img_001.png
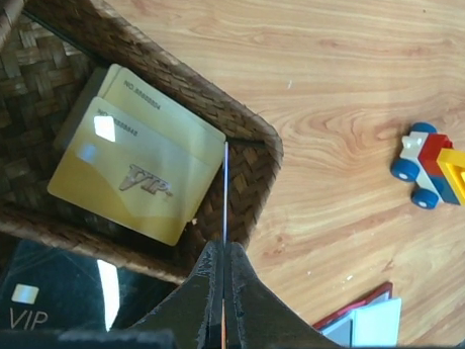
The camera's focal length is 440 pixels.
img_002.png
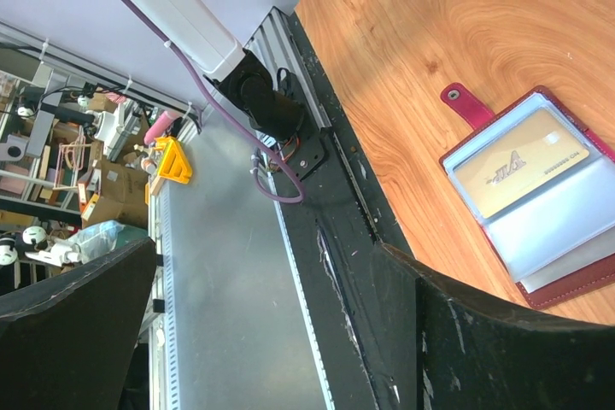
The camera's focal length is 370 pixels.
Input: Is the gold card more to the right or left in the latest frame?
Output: right
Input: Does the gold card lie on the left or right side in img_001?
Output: left
